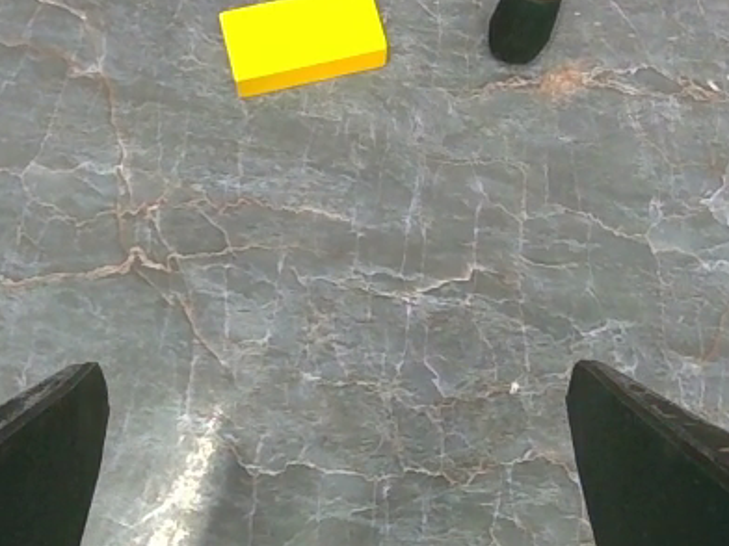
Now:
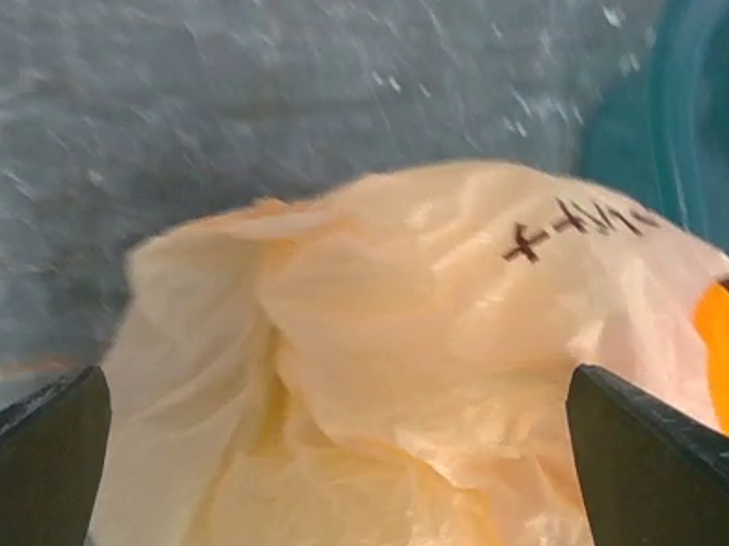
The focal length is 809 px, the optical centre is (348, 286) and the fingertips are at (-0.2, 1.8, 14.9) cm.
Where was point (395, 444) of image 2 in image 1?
out of view
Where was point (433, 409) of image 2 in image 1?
out of view
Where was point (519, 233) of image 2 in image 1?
out of view
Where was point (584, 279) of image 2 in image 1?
out of view
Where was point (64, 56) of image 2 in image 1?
[510, 252]
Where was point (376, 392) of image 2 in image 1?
out of view
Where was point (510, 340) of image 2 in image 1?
out of view
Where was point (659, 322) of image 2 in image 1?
out of view
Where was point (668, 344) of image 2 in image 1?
out of view
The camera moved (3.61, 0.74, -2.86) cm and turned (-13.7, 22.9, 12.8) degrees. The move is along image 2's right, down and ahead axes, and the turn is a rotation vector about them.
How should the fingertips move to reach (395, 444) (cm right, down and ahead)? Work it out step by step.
Match in image 1: out of view, so can't triangulate
Depth ≈ 16.3 cm
Right of the camera = (x − centre x) × depth / focal length = (395 − 348) × 16.3 / 809 = 0.9 cm
Down from the camera = (y − centre y) × depth / focal length = (444 − 286) × 16.3 / 809 = 3.2 cm
Offset = (right, down, depth) − fingertips = (0.9, 3.2, 16.3) − (-0.2, 1.8, 14.9) = (1.1, 1.4, 1.4) cm
Between the fingers? no
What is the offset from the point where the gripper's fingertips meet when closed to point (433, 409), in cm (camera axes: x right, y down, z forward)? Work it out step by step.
Match in image 1: out of view, so can't triangulate
Depth ≈ 16.2 cm
Right of the camera = (x − centre x) × depth / focal length = (433 − 348) × 16.2 / 809 = 1.7 cm
Down from the camera = (y − centre y) × depth / focal length = (409 − 286) × 16.2 / 809 = 2.5 cm
Offset = (right, down, depth) − fingertips = (1.7, 2.5, 16.2) − (-0.2, 1.8, 14.9) = (1.9, 0.7, 1.3) cm
Between the fingers? maybe
